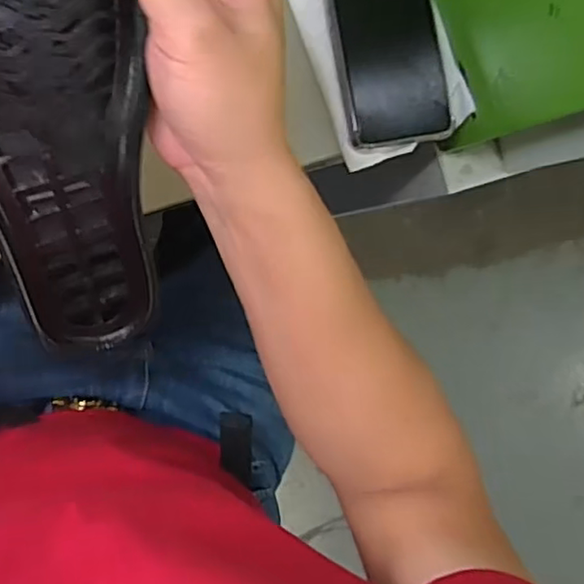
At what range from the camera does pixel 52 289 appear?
0.319 metres

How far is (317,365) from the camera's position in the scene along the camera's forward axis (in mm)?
350

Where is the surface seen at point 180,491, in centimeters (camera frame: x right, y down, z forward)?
(-6.4, 11.1, 34.9)

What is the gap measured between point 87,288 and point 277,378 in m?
0.124

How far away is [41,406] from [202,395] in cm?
14.5

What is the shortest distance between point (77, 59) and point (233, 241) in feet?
0.387

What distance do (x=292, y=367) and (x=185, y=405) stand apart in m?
0.212

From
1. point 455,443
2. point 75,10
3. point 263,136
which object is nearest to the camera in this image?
point 75,10

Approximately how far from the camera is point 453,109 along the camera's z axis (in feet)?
1.627

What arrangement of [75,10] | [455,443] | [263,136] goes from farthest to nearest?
[455,443], [263,136], [75,10]

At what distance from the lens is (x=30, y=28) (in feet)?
0.779

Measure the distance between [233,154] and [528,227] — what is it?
49.26 inches

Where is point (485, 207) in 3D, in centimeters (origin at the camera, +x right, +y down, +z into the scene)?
(36.3, -17.2, 137.3)

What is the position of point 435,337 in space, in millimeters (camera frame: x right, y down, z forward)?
(284, 95, 1449)

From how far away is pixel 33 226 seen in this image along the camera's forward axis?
292 millimetres

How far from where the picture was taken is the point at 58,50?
0.249 metres

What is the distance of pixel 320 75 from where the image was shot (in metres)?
0.460

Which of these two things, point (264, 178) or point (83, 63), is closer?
point (83, 63)

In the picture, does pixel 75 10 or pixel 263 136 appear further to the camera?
pixel 263 136

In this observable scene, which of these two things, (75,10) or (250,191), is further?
(250,191)

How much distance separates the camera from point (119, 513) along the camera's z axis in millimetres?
305

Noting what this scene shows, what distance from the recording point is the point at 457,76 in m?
0.490

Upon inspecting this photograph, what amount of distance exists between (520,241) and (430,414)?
1.131 meters
